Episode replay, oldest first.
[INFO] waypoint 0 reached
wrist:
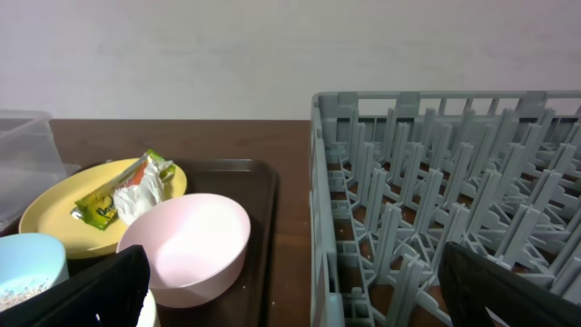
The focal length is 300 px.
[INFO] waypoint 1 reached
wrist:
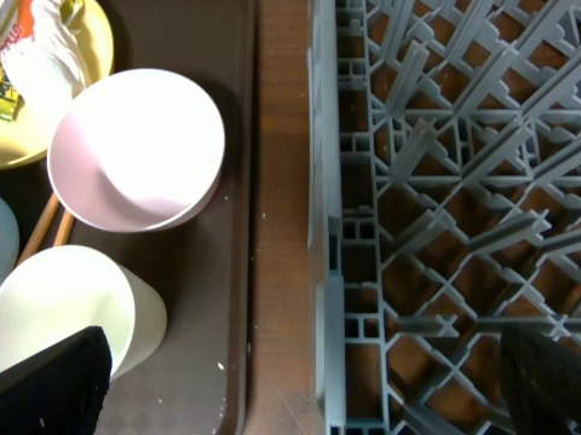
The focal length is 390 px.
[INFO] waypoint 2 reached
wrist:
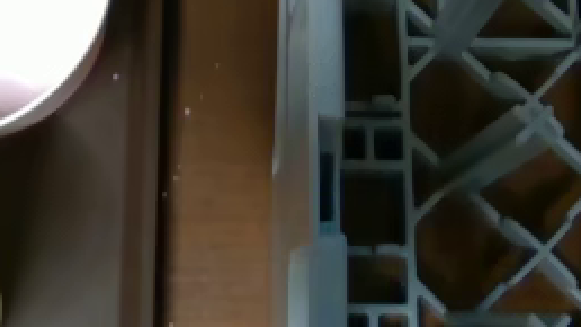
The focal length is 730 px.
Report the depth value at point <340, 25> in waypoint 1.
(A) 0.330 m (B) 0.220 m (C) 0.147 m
A
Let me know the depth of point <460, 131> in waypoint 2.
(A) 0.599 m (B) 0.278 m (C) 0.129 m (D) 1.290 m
B
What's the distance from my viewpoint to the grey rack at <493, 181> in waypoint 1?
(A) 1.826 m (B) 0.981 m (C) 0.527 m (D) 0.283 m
D
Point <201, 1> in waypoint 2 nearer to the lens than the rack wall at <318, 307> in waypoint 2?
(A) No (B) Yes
A
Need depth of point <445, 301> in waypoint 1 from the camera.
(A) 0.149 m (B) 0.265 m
B
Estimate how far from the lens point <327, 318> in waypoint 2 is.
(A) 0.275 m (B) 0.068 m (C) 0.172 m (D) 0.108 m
C
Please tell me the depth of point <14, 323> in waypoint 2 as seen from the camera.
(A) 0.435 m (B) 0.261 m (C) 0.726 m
B
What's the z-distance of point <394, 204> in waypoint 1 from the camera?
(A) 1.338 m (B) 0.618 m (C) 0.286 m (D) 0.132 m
C
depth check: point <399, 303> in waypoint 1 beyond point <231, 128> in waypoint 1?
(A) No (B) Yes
A
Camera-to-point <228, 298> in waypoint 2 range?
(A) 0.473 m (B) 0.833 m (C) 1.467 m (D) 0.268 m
D
